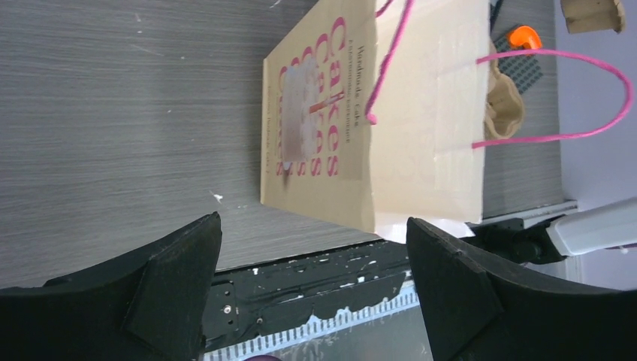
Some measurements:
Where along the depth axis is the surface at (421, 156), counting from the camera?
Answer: approx. 0.324 m
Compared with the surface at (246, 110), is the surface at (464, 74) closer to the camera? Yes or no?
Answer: yes
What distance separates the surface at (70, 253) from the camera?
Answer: approx. 0.377 m
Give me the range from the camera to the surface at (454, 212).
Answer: approx. 0.293 m
